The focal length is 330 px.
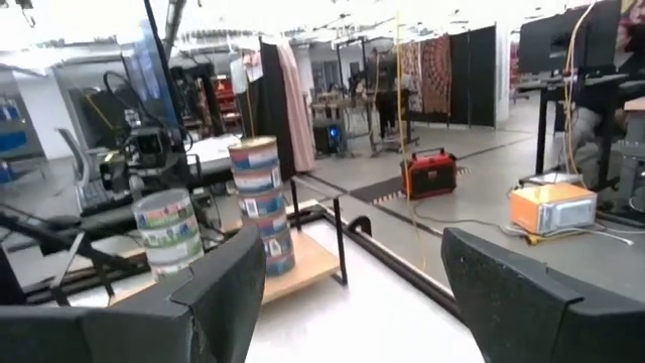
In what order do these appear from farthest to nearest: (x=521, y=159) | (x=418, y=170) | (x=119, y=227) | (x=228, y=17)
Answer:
(x=228, y=17)
(x=521, y=159)
(x=418, y=170)
(x=119, y=227)

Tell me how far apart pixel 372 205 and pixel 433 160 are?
0.72 m

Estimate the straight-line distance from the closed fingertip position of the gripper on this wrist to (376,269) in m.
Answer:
0.59

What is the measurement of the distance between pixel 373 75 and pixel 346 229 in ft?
14.38

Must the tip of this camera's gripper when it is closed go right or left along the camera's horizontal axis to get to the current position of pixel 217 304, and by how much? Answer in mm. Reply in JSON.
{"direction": "left", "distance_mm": 34}

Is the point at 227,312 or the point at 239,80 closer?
the point at 227,312

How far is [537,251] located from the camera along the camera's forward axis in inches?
81.87

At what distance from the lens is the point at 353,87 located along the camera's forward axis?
16.960 ft

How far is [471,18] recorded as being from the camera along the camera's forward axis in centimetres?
512.8

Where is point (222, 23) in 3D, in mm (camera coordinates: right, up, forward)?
(-1589, 2405, 4841)

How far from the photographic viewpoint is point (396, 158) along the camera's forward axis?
4.59 metres

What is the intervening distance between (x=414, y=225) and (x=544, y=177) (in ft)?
4.03

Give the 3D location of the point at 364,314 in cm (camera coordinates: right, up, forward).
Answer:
(6.2, -22.3, 55.1)

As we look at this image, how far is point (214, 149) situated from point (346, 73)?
4.50 m

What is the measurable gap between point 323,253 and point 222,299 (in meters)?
0.61

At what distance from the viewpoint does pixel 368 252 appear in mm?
738

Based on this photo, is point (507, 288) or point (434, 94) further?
point (434, 94)

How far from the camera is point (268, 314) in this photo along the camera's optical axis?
582mm

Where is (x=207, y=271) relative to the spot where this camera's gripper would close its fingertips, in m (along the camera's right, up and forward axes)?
(-0.037, -0.001, -0.038)

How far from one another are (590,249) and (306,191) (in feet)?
8.46

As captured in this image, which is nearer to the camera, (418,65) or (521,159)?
(521,159)

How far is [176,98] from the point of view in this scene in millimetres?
984

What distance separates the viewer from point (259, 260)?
9.7 centimetres

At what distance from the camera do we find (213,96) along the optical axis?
1545mm

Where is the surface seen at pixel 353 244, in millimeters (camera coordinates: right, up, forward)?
(62, -147, 783)

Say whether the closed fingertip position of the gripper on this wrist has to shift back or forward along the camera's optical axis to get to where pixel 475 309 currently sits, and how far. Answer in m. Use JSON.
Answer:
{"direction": "back", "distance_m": 0.023}

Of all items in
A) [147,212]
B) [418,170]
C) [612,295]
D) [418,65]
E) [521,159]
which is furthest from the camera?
[418,65]
